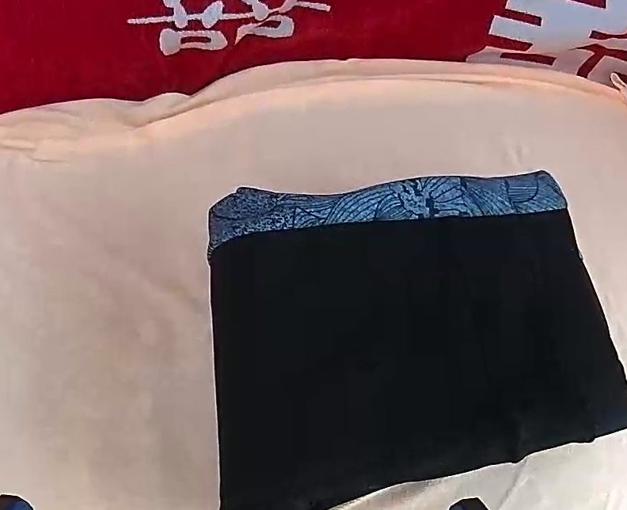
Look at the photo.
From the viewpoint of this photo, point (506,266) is 12.9in away.
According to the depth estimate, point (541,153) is 18.6in from the camera.
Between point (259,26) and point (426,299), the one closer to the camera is point (426,299).
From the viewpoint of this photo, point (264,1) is 17.2in away.
